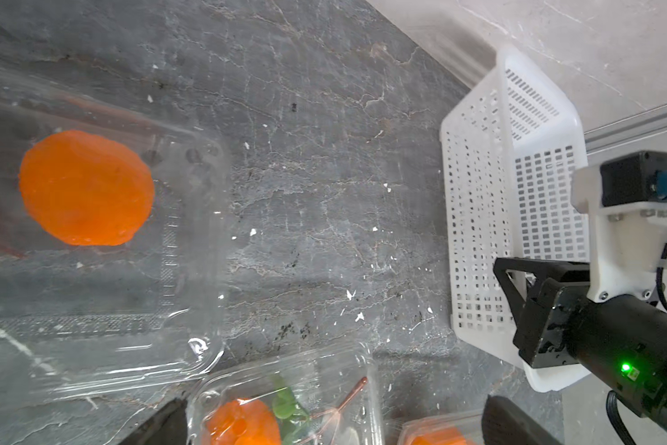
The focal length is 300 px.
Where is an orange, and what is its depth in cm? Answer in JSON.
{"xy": [87, 189], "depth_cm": 15.5}
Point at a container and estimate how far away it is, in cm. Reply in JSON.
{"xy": [36, 319], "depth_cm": 17.2}
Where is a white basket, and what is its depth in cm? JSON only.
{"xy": [535, 120], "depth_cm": 42.4}
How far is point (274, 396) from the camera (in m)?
0.239
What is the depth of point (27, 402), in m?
0.166
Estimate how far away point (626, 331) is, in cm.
19.1
